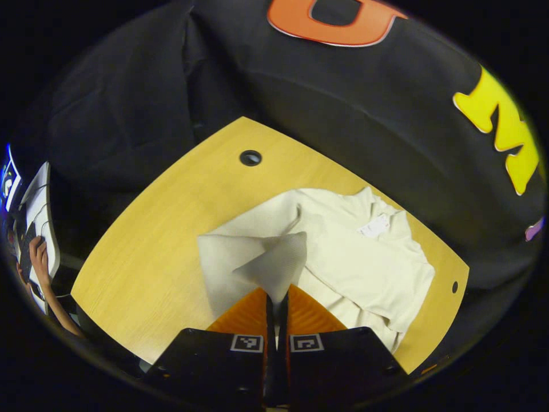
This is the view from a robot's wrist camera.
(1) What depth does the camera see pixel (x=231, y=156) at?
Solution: Roughly 16.3 in
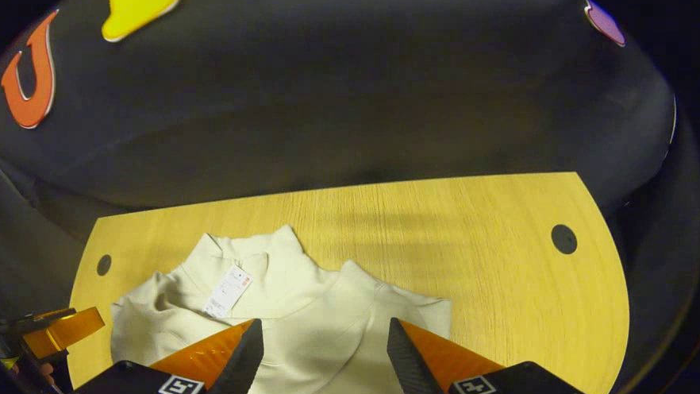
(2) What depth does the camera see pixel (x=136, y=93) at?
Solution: Roughly 7.8 in
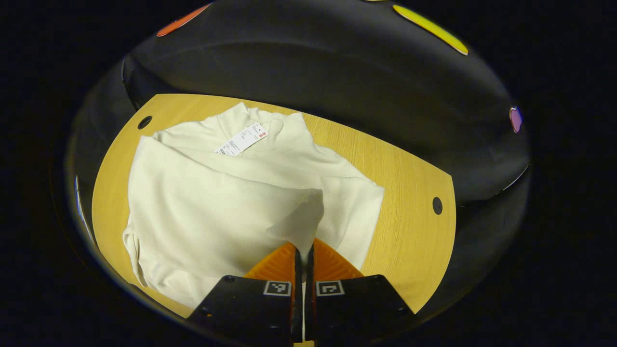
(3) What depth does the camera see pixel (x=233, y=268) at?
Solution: Roughly 6.0 in
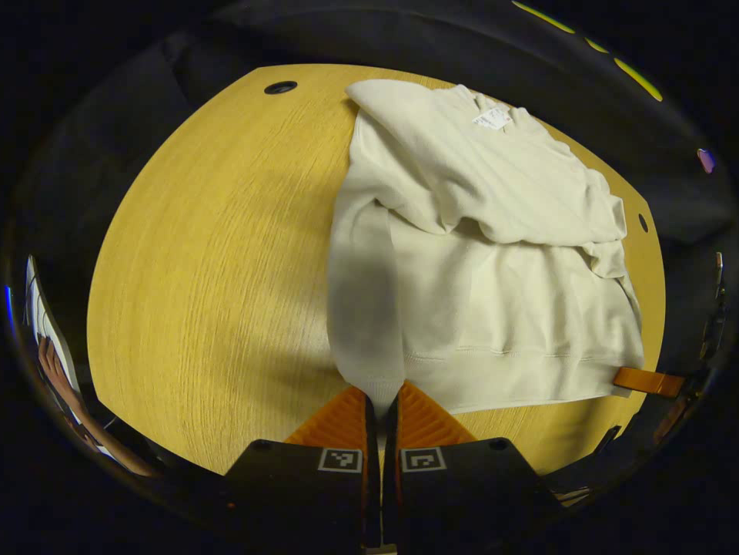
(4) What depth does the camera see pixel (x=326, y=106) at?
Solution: Roughly 7.0 in
